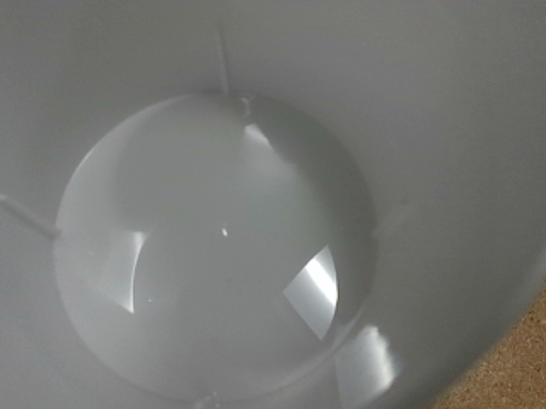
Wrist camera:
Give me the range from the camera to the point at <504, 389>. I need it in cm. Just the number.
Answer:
30
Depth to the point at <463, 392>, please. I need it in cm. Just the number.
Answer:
30
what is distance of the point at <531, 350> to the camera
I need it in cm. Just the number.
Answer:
30
